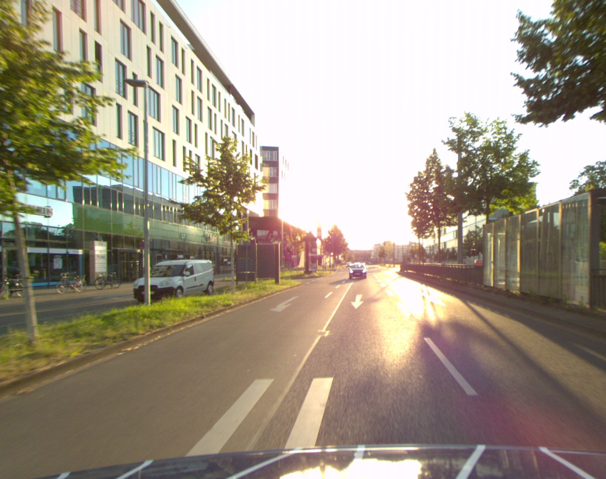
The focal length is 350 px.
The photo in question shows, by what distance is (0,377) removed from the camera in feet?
18.7

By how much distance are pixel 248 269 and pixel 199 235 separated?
2129 centimetres

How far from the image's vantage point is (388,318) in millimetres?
9821

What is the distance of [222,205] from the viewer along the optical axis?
16618mm

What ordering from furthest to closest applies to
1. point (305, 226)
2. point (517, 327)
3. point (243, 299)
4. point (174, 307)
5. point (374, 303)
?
point (305, 226), point (243, 299), point (374, 303), point (174, 307), point (517, 327)

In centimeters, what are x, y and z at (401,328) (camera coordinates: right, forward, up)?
(245, 828, -218)

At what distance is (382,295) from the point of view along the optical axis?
1649 centimetres

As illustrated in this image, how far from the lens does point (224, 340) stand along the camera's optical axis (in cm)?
835

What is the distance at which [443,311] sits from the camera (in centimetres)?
1059

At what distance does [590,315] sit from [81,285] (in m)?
23.7

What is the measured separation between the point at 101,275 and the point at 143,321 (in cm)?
2045

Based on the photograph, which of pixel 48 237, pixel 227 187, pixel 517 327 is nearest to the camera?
pixel 517 327

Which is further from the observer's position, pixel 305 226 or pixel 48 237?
pixel 305 226

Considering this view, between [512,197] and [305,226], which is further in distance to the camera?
[305,226]

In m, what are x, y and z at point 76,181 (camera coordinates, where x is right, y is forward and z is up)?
(-3.51, 6.46, 0.88)

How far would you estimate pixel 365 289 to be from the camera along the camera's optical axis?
20432 mm

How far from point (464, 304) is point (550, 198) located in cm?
5187

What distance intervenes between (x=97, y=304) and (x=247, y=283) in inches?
403

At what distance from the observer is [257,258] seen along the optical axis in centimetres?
2415

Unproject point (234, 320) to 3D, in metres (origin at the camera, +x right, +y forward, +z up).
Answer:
(-1.99, 11.17, -2.51)

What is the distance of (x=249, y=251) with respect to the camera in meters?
22.5

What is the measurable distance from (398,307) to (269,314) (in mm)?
4489

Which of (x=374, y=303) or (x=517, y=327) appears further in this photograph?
(x=374, y=303)
